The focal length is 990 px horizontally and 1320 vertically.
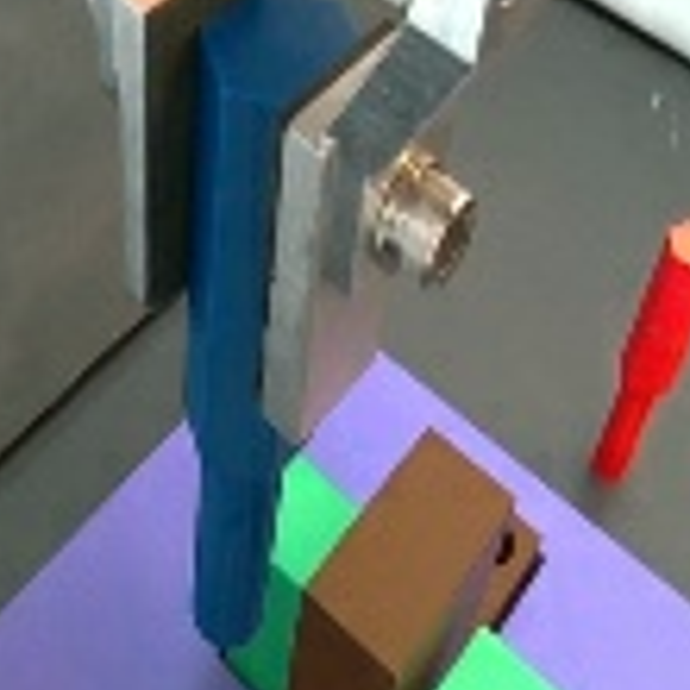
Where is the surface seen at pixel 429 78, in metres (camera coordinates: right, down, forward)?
(0.009, -0.021, 0.113)

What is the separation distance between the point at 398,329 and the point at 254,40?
37.7 centimetres

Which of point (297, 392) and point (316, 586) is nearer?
point (297, 392)

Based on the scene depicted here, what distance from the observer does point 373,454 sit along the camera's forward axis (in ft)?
1.283

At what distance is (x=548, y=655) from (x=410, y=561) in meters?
0.110

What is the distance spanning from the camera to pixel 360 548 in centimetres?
26.3

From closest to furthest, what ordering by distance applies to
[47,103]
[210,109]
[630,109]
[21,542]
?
[210,109], [21,542], [47,103], [630,109]

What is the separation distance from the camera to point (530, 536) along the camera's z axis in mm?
366

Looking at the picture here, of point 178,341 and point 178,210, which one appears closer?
point 178,210

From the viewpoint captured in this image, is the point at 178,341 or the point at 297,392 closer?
the point at 297,392

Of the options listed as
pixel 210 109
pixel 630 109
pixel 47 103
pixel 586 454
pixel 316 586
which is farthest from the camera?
pixel 630 109

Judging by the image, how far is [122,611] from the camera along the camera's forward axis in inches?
13.07

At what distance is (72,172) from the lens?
0.458 m

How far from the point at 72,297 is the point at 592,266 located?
281mm

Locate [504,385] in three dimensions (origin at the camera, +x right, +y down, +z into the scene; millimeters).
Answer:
(77, 16, 504)

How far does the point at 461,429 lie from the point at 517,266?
166 millimetres

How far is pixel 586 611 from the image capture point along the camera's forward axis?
1.197 ft

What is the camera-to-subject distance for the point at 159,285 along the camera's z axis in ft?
0.501

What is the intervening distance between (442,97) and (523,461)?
1.236ft

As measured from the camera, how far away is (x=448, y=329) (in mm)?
520

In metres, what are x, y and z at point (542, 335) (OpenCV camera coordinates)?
(0.099, -0.002, 0.528)

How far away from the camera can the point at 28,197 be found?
44.1cm
